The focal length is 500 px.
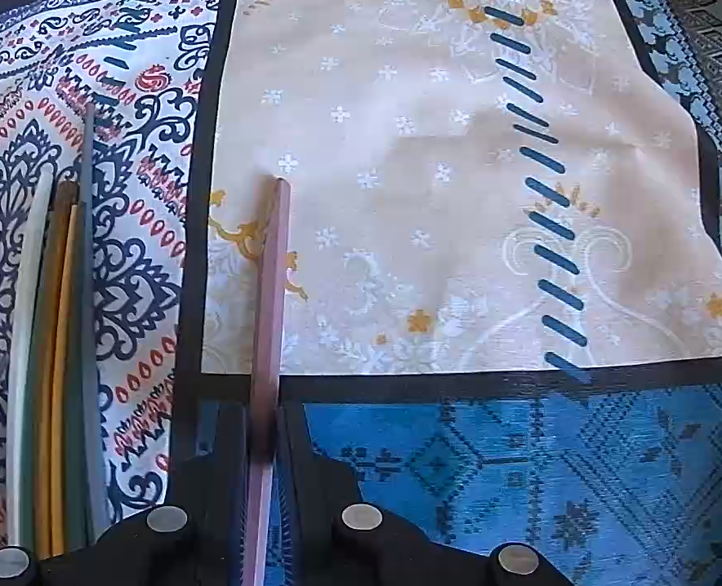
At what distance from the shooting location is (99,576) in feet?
0.19

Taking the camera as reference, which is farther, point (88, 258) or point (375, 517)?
point (88, 258)

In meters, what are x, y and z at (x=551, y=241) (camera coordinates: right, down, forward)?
(0.056, -0.015, 0.139)

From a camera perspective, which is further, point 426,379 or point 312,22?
point 312,22

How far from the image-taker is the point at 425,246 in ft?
0.46

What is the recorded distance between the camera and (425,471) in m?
0.12

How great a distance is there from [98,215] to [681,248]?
185 mm

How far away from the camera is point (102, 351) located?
0.13 metres

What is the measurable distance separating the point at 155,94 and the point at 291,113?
0.05m

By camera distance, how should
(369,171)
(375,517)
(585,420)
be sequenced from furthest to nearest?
(369,171) > (585,420) > (375,517)

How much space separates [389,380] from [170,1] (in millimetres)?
172

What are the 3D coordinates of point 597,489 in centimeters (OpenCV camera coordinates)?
(6.7, 5.1, 11.9)

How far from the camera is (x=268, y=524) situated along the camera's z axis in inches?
4.66

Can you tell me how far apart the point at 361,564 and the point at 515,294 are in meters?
0.09

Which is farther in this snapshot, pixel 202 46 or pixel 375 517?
pixel 202 46

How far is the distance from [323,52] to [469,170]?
0.06 metres

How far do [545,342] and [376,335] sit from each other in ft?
0.15

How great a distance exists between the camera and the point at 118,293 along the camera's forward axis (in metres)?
0.14

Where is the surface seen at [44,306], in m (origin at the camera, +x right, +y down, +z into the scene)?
(-0.096, 0.004, 0.132)

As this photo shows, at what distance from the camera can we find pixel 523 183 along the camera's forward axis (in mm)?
144

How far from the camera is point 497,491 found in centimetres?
12.0

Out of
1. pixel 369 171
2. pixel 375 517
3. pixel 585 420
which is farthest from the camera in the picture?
pixel 369 171

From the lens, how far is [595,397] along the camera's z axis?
0.414 ft
